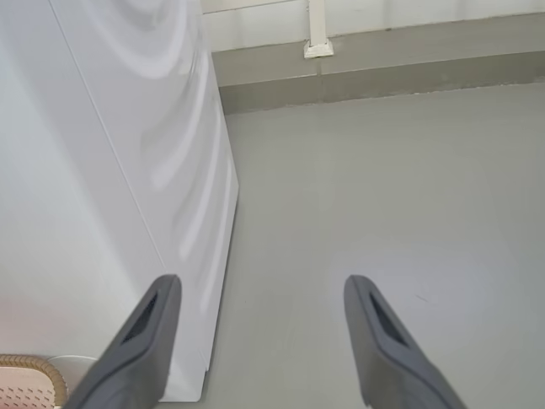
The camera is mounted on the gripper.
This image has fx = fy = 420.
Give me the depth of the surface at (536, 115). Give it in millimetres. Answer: In camera coordinates, the surface at (536, 115) has a depth of 939 mm.
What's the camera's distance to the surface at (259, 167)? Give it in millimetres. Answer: The range from the camera to the surface at (259, 167) is 913 mm.
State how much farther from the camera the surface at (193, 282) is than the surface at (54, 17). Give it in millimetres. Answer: In this image, the surface at (193, 282) is behind the surface at (54, 17) by roughly 228 mm.
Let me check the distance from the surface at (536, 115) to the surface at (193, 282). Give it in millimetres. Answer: Measured in 3D, the distance from the surface at (536, 115) to the surface at (193, 282) is 849 mm.
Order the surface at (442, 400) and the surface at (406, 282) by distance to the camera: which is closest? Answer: Weighing the surface at (442, 400) against the surface at (406, 282) for camera distance, the nearer is the surface at (442, 400).
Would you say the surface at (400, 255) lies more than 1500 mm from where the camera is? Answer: No
